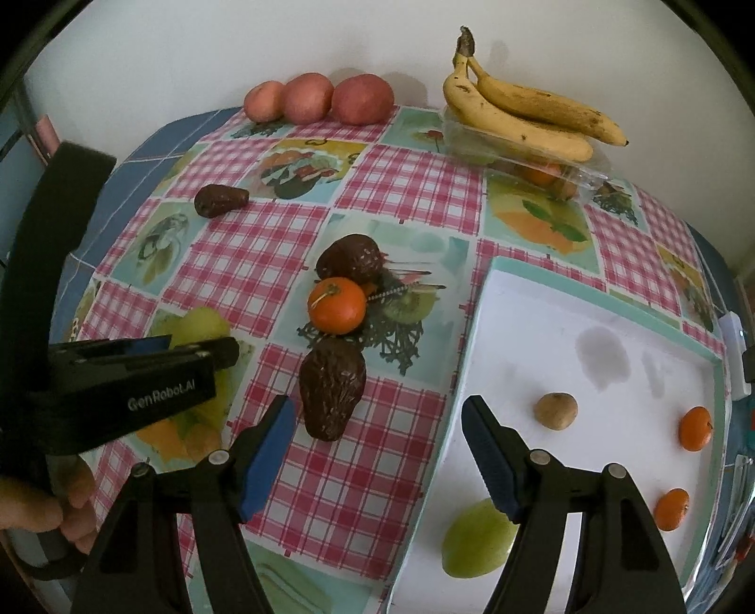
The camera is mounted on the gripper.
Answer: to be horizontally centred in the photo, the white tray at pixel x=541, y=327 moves left.
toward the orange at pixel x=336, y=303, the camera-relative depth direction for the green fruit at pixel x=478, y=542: farther
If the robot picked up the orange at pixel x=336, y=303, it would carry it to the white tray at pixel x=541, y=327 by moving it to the right in the frame.
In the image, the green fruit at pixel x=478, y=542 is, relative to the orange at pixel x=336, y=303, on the right.
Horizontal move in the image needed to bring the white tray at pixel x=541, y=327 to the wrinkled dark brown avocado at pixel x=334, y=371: left.
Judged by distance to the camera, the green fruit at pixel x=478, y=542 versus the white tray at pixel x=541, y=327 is closer.
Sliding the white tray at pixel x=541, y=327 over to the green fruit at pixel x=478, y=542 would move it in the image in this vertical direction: down.
